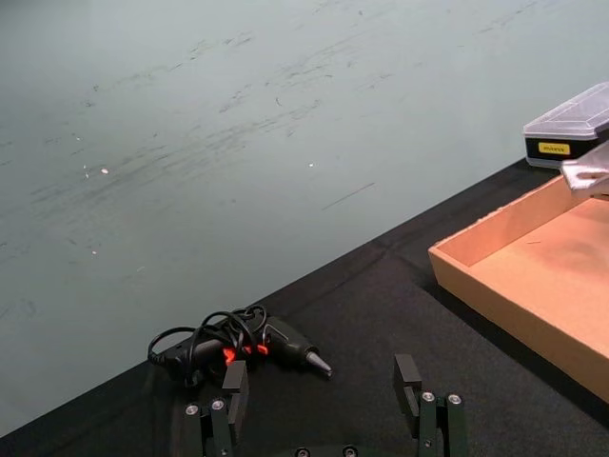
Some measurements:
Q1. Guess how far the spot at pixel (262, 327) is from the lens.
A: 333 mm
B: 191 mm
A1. A: 333 mm

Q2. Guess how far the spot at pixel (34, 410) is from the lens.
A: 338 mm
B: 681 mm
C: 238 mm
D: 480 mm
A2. B: 681 mm

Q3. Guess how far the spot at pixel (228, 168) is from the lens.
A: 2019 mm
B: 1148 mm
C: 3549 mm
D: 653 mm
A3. D: 653 mm

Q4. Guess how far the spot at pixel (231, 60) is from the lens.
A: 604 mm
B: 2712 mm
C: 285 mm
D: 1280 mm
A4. A: 604 mm

